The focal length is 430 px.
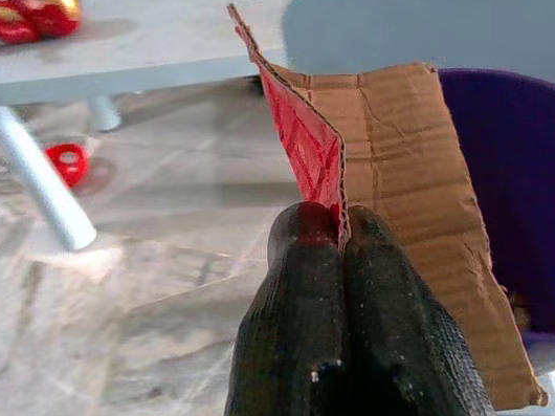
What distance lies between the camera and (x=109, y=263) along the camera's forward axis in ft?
3.30

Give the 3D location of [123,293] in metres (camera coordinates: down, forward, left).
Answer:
(0.188, 0.955, 0.337)

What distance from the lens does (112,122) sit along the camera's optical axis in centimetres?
130.0

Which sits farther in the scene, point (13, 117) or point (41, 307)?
point (41, 307)

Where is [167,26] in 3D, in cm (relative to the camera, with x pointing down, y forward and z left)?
(-33.4, 78.1, 20.3)

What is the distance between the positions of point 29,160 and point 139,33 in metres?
0.33

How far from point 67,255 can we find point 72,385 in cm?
31.1

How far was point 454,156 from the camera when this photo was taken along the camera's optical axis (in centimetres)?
13.7

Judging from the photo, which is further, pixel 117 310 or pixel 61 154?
pixel 61 154

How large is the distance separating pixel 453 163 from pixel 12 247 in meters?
1.16

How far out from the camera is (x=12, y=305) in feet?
3.17

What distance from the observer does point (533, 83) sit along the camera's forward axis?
0.40m

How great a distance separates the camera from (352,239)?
3.31 inches

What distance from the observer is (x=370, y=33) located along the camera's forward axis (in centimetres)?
47.4

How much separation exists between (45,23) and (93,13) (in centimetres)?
12.9

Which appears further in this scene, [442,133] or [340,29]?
[340,29]

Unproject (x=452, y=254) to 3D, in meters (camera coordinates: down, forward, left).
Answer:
(0.014, 0.124, -0.052)

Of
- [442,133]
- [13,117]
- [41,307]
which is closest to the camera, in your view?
[442,133]

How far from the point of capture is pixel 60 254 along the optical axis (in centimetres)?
103.6

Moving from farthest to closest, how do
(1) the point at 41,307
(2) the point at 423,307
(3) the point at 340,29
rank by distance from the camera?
(1) the point at 41,307 → (3) the point at 340,29 → (2) the point at 423,307

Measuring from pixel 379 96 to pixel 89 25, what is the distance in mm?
818

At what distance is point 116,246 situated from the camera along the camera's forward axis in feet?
3.39

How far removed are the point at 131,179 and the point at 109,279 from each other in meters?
0.30
